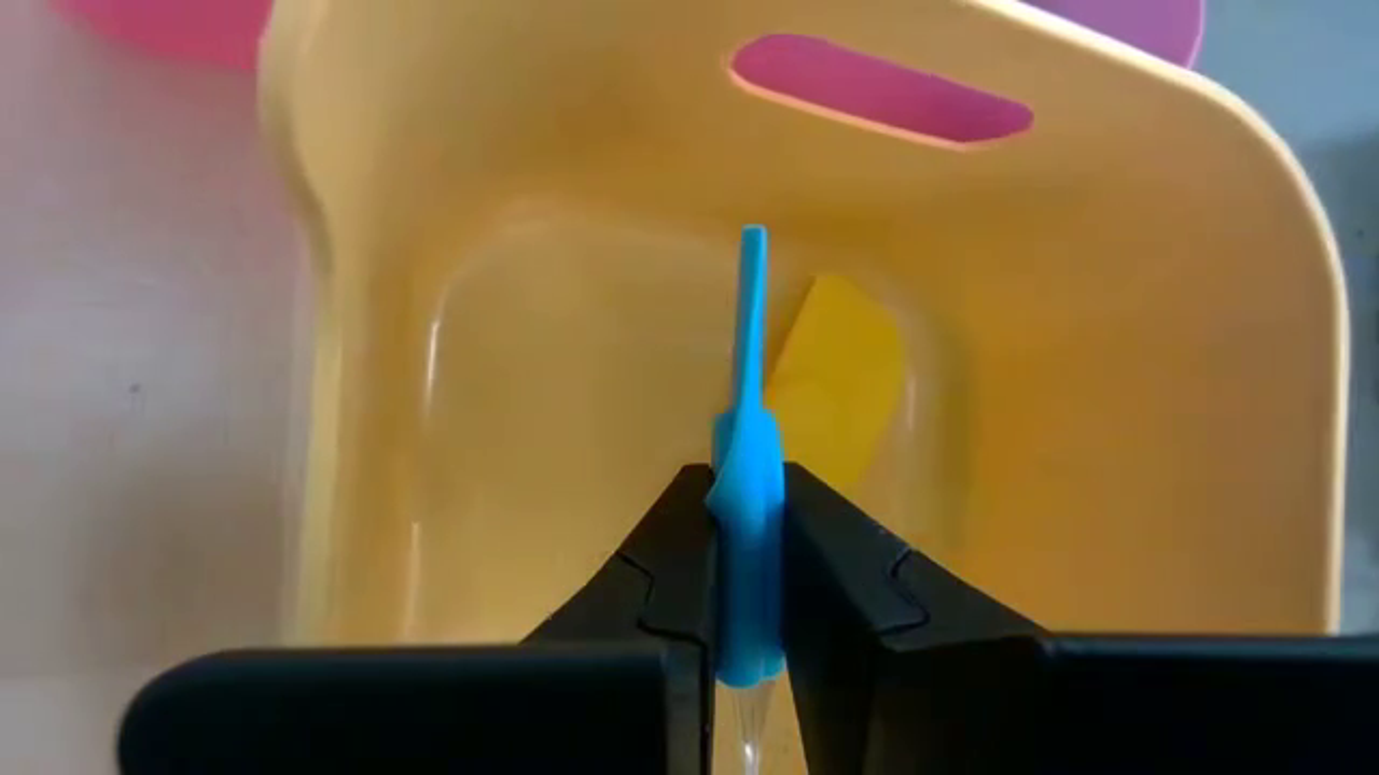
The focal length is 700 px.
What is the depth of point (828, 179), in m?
0.133
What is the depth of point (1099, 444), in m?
0.125
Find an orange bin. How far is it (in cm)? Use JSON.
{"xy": [1121, 431], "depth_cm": 12.1}
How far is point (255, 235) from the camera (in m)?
0.119
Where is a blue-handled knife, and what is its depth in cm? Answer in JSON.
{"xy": [748, 463], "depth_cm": 8.9}
